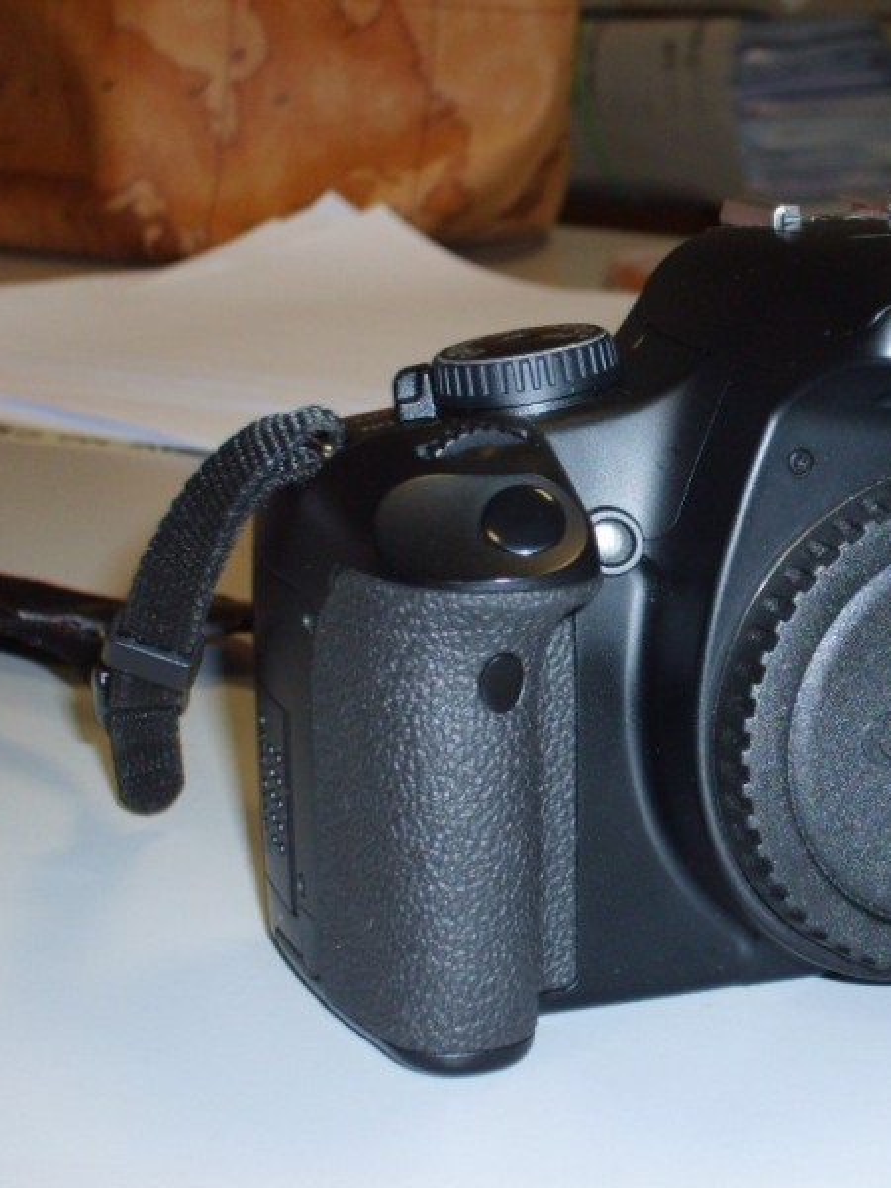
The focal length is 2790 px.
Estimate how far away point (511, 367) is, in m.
0.37
